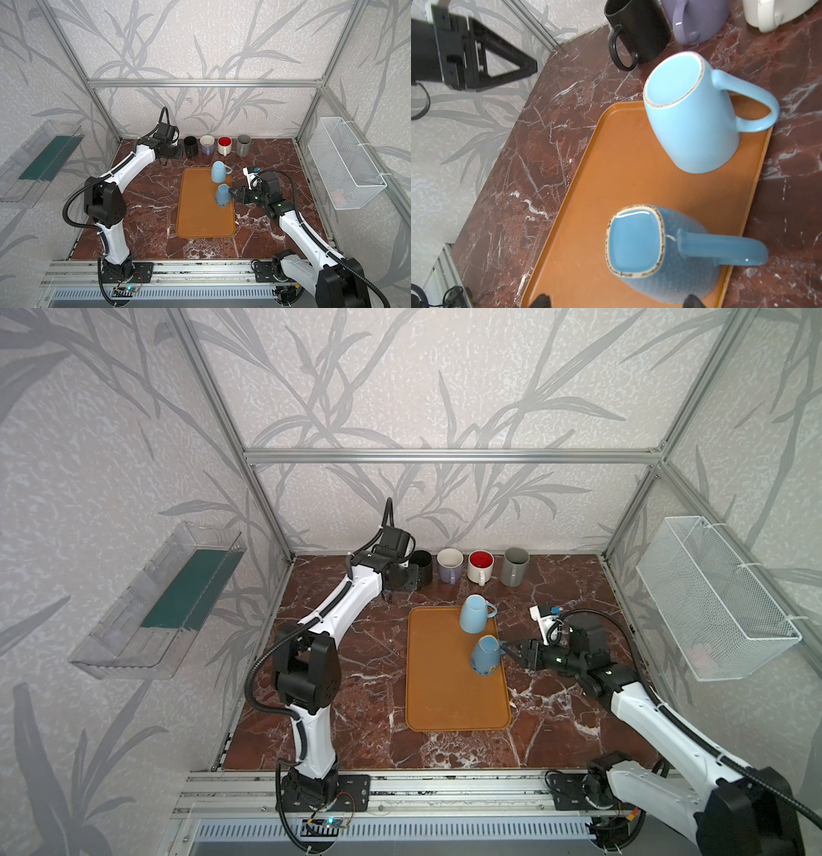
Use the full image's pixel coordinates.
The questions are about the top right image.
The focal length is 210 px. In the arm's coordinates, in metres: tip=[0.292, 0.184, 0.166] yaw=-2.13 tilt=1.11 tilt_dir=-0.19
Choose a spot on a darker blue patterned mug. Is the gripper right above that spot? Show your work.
Darker blue patterned mug: at (659, 254)
Where the gripper would land: (706, 307)
Gap right in the image ≈ 0.004 m
Gap up in the image ≈ 0.028 m
Image right, in the arm's axes = (cos(yaw), sin(yaw)) = (cos(-2.13), sin(-2.13)) = (-0.531, -0.848)
Image up, in the arm's axes = (-sin(yaw), cos(yaw)) = (0.848, -0.531)
Move = gap right · image right + gap up · image up = 0.004 · (-0.531, -0.848) + 0.028 · (0.848, -0.531) = (0.022, -0.018) m
Goal = tip + move = (0.292, 0.184) + (0.022, -0.018) = (0.314, 0.166) m
Length of the move = √(0.022² + (-0.018)²) = 0.028 m
Lined up (within 0.02 m)? 0.028 ≥ 0.02, so no
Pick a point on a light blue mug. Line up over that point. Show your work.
Light blue mug: at (691, 124)
Where the gripper would land: (706, 307)
Gap right in the image ≈ 0.039 m, ignoring height (the point only appears left of the landing spot because of the viewpoint)
Gap up in the image ≈ 0.134 m
Image right, in the arm's axes = (cos(yaw), sin(yaw)) = (cos(-2.13), sin(-2.13)) = (-0.531, -0.848)
Image up, in the arm's axes = (-sin(yaw), cos(yaw)) = (0.848, -0.531)
Move = gap right · image right + gap up · image up = 0.039 · (-0.531, -0.848) + 0.134 · (0.848, -0.531) = (0.093, -0.104) m
Goal = tip + move = (0.292, 0.184) + (0.093, -0.104) = (0.385, 0.080) m
Length of the move = √(0.093² + (-0.104)²) = 0.140 m
Lined up before the move (within 0.02 m)? 0.140 ≥ 0.02, so no
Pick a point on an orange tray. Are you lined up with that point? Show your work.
Orange tray: at (597, 188)
Where the gripper would land: (706, 307)
Gap right in the image ≈ -0.137 m
Gap up in the image ≈ 0.163 m
Image right, in the arm's axes = (cos(yaw), sin(yaw)) = (cos(-2.13), sin(-2.13)) = (-0.531, -0.848)
Image up, in the arm's axes = (-sin(yaw), cos(yaw)) = (0.848, -0.531)
Move = gap right · image right + gap up · image up = -0.137 · (-0.531, -0.848) + 0.163 · (0.848, -0.531) = (0.211, 0.030) m
Goal = tip + move = (0.292, 0.184) + (0.211, 0.030) = (0.503, 0.214) m
Length of the move = √(0.211² + 0.030²) = 0.213 m
Lined up (within 0.02 m)? 0.213 ≥ 0.02, so no
